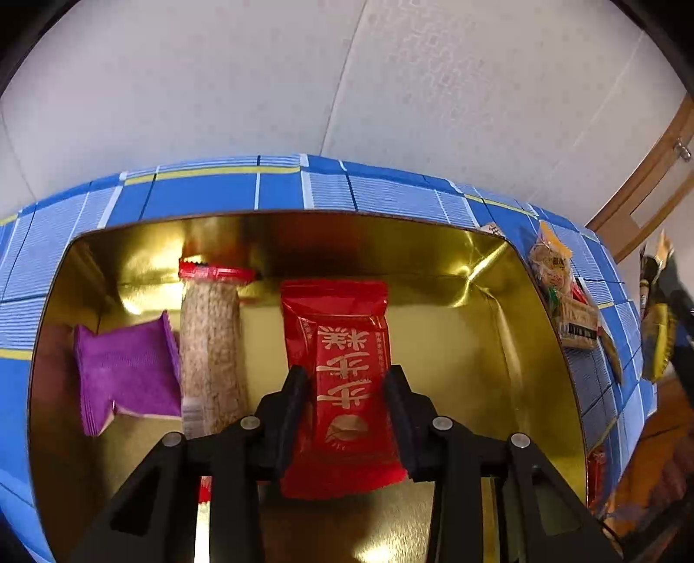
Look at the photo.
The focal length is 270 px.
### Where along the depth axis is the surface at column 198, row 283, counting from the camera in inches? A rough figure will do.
5 inches

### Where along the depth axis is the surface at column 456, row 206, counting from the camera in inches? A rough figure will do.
10 inches

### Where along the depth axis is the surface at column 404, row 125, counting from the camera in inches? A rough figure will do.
9 inches

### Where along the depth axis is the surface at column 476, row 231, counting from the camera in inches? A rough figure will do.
6 inches

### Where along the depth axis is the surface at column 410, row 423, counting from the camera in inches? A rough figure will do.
3 inches

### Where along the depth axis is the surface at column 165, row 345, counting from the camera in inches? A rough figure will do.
4 inches

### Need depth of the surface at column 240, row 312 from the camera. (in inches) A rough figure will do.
6 inches

